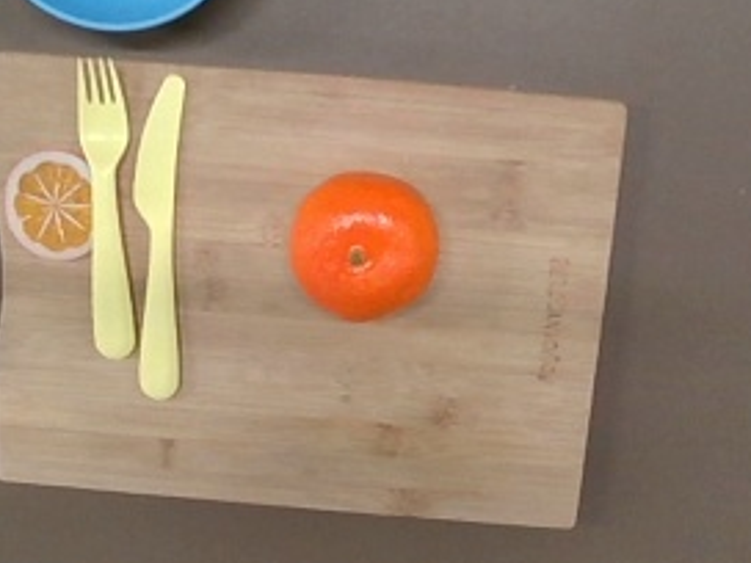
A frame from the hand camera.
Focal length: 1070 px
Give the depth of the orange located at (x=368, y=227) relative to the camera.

0.513 meters.

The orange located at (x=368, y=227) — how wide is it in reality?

0.071 meters.

